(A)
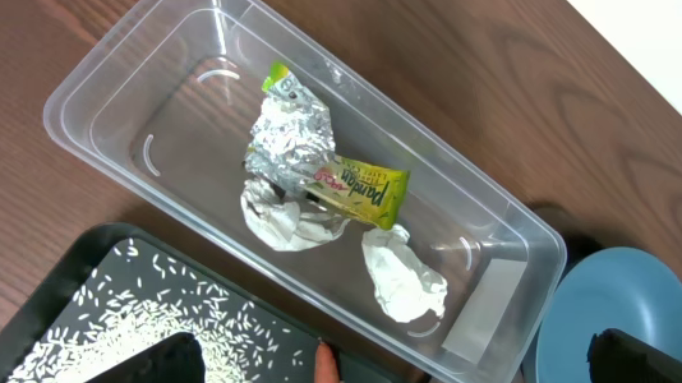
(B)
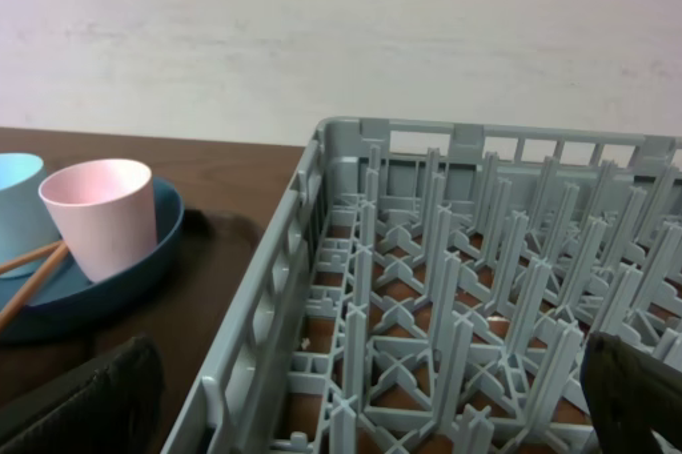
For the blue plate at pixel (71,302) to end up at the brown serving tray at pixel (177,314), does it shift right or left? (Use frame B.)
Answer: right
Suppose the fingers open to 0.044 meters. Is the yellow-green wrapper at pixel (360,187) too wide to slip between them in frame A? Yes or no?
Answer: yes
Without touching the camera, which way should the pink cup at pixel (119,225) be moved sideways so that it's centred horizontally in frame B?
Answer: right
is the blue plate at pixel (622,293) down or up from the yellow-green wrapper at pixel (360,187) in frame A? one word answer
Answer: down
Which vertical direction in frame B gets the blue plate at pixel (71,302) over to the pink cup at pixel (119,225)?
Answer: up
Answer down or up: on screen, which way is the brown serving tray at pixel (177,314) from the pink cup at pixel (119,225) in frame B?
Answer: down
